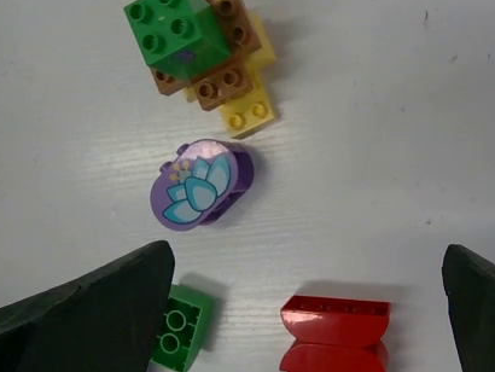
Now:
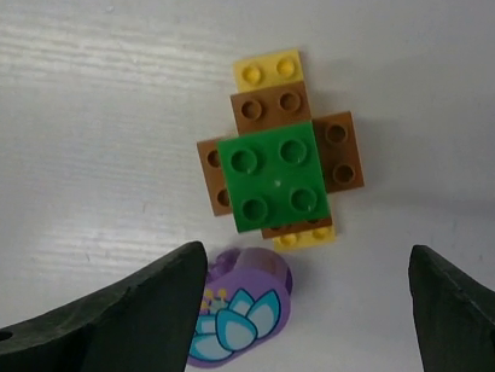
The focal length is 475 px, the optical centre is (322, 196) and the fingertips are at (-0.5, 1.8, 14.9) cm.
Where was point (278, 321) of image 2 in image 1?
[231, 180]
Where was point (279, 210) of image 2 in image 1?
[167, 39]
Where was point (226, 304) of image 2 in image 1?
[190, 173]
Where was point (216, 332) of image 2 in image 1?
[187, 198]
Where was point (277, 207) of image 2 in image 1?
[164, 37]
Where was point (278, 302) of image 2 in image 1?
[227, 163]
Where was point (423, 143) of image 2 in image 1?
[328, 26]
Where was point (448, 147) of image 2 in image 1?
[350, 25]
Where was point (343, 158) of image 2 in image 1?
[235, 24]
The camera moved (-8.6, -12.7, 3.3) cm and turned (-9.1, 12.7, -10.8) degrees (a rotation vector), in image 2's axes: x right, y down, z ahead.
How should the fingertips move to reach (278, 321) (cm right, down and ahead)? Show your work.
Same point in image 1: (231, 180)
Lens distortion: small
Without the rotation = (231, 180) rotated by (9.1, -12.7, 10.8) degrees = (125, 71)
Shift in y = 71 - 321 = -250 px
Pixels from centre = 71 - 196 = -125 px
Depth = (focal length × move down - pixels from centre × move ahead) / shift = (475 × (-12.7) - (-125) × 3.3) / (-250) = (-6032.5 - (-412.5)) / (-250) = -5620 / (-250) = 22.5 cm
Right of the camera = (x - centre x) × depth / focal length = (278 - 322) × 22.5 / 475 = -2.1 cm
Down from the camera = (y - centre y) × depth / focal length = (321 - 196) × 22.5 / 475 = 5.9 cm
Offset = (right, down, depth) - fingertips = (-2.1, 5.9, 22.5) - (-0.5, 1.8, 14.9) = (-1.6, 4.1, 7.6) cm
If I closed now, would that point be between the fingertips? no
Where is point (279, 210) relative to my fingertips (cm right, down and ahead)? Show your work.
Same point in image 1: (167, 39)
Lens distortion: small
Without the rotation = (167, 39) rotated by (9.1, -12.7, 10.8) degrees = (69, -115)
Shift in y = -115 - 210 = -325 px
Pixels from centre = -115 - 196 = -311 px
Depth = (focal length × move down - pixels from centre × move ahead) / shift = (475 × (-12.7) - (-311) × 3.3) / (-325) = (-6032.5 - (-1026.3)) / (-325) = -5006.2 / (-325) = 15.4 cm
Right of the camera = (x - centre x) × depth / focal length = (279 - 322) × 15.4 / 475 = -1.4 cm
Down from the camera = (y - centre y) × depth / focal length = (210 - 196) × 15.4 / 475 = 0.5 cm
Offset = (right, down, depth) - fingertips = (-1.4, 0.5, 15.4) - (-0.5, 1.8, 14.9) = (-0.9, -1.3, 0.5) cm
If I closed now, would that point be between the fingertips? maybe
